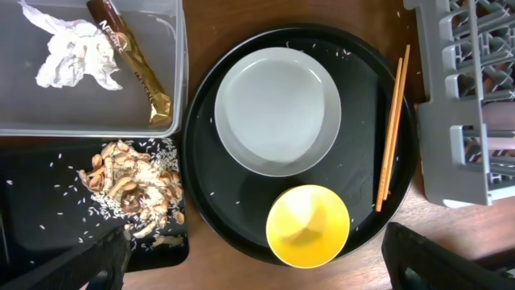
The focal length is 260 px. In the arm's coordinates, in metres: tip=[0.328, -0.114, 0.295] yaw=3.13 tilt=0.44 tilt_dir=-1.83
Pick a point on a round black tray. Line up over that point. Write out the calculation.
Round black tray: pixel (362, 80)
Going straight down, the gripper lands at: (234, 161)
Error right in the picture ≈ 0.202 m
Error up in the picture ≈ 0.127 m
Picture right, in the arm's axes = (cos(yaw), sin(yaw)) = (cos(3.13), sin(3.13)) = (-1.000, 0.012)
Picture up, in the arm's axes = (-sin(yaw), cos(yaw)) = (-0.012, -1.000)
Move = error right × picture right + error up × picture up = 0.202 × (-1.000, 0.012) + 0.127 × (-0.012, -1.000) = (-0.204, -0.125) m
Goal = tip + move = (0.328, -0.114) + (-0.204, -0.125) = (0.124, -0.239) m
Length of the move = √((-0.204)² + (-0.125)²) = 0.239 m
Lined up to begin with (within 0.02 m)? 0.239 ≥ 0.02, so no
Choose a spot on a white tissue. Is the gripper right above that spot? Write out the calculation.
White tissue: pixel (76, 56)
Going straight down, the gripper lands at: (234, 161)
Error right in the picture ≈ -0.197 m
Error up in the picture ≈ 0.136 m
Picture right, in the arm's axes = (cos(yaw), sin(yaw)) = (cos(3.13), sin(3.13)) = (-1.000, 0.012)
Picture up, in the arm's axes = (-sin(yaw), cos(yaw)) = (-0.012, -1.000)
Move = error right × picture right + error up × picture up = -0.197 × (-1.000, 0.012) + 0.136 × (-0.012, -1.000) = (0.195, -0.138) m
Goal = tip + move = (0.328, -0.114) + (0.195, -0.138) = (0.523, -0.252) m
Length of the move = √(0.195² + (-0.138)²) = 0.239 m
Lined up (within 0.02 m)? 0.239 ≥ 0.02, so no
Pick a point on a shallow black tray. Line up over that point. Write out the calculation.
Shallow black tray: pixel (32, 217)
Going straight down, the gripper lands at: (234, 161)
Error right in the picture ≈ -0.286 m
Error up in the picture ≈ -0.078 m
Picture right, in the arm's axes = (cos(yaw), sin(yaw)) = (cos(3.13), sin(3.13)) = (-1.000, 0.012)
Picture up, in the arm's axes = (-sin(yaw), cos(yaw)) = (-0.012, -1.000)
Move = error right × picture right + error up × picture up = -0.286 × (-1.000, 0.012) + (-0.078) × (-0.012, -1.000) = (0.287, 0.075) m
Goal = tip + move = (0.328, -0.114) + (0.287, 0.075) = (0.615, -0.039) m
Length of the move = √(0.287² + 0.075²) = 0.297 m
Lined up to begin with (within 0.02 m)? 0.297 ≥ 0.02, so no
